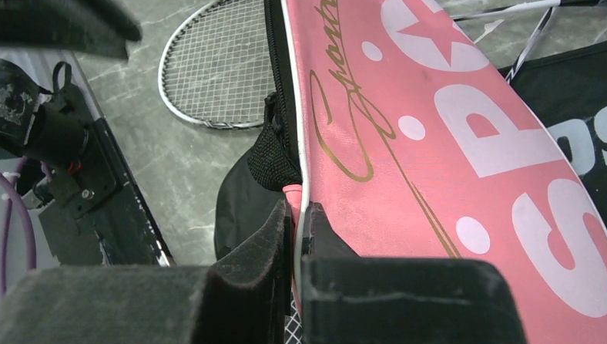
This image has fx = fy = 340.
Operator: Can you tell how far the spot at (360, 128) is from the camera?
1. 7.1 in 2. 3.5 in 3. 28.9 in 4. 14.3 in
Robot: 1
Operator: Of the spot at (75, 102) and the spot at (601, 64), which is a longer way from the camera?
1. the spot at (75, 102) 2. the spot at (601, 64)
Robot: 1
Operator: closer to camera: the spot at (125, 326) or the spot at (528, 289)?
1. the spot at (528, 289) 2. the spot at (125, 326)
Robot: 2
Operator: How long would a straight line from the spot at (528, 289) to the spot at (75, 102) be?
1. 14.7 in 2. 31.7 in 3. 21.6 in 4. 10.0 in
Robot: 3
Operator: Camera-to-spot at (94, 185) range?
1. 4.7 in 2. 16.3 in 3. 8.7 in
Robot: 2
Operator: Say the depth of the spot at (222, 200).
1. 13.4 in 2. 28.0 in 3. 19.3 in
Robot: 1
